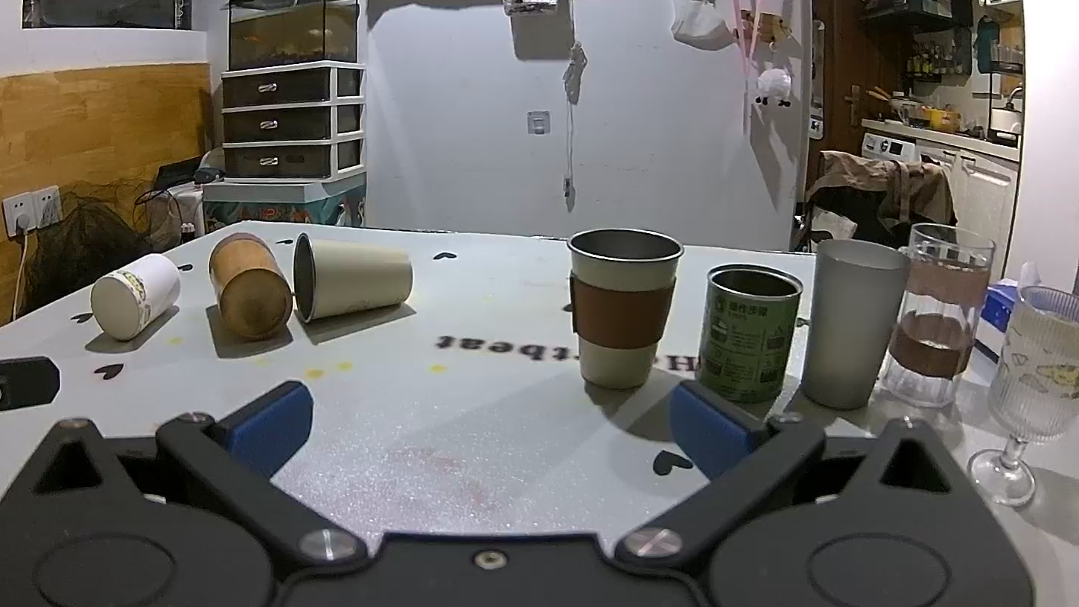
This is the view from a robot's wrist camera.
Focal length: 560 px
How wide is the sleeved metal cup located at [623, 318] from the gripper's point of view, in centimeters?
6.9 cm

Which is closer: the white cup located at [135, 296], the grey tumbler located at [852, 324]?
The grey tumbler

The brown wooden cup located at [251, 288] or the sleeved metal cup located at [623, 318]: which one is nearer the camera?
The sleeved metal cup

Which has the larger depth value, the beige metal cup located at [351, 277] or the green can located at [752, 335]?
The beige metal cup

